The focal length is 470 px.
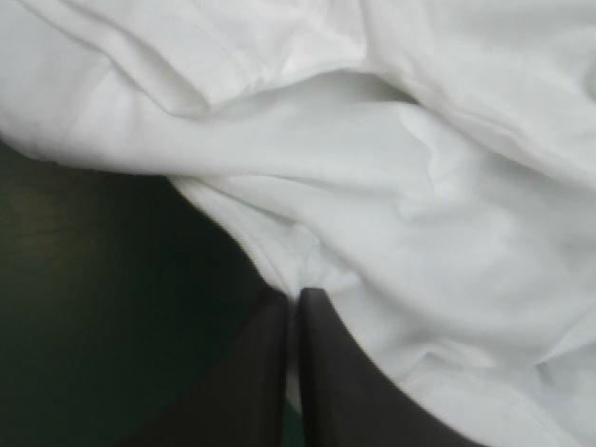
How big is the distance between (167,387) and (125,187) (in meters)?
0.087

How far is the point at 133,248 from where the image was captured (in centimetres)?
18.7

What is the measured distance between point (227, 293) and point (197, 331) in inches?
0.81

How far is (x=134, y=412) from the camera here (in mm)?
204

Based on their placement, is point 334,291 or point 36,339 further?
point 36,339

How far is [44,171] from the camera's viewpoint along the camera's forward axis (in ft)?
0.576

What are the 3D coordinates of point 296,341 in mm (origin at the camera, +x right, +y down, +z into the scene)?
(0, 28, 113)

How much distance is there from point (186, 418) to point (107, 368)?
14.9 centimetres

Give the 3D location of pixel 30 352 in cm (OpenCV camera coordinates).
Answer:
(-10.7, 5.1, 19.3)

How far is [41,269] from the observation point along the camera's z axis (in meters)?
0.186

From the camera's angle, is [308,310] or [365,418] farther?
[308,310]

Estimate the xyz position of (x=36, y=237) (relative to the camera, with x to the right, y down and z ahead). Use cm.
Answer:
(-10.0, 0.5, 18.2)

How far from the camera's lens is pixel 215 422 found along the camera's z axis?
2.59 inches

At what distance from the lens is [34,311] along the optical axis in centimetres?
18.9

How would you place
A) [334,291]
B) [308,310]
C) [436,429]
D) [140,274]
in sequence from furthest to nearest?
1. [140,274]
2. [334,291]
3. [308,310]
4. [436,429]

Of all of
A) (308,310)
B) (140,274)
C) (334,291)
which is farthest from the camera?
(140,274)

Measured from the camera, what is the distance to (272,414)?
7.1 centimetres

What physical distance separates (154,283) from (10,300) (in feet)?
0.180

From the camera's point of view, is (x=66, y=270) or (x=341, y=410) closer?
(x=341, y=410)

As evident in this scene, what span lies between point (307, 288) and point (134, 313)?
0.105m

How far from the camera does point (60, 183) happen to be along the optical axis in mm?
178

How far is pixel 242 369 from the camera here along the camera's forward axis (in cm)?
8.1

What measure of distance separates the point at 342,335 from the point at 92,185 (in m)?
0.128
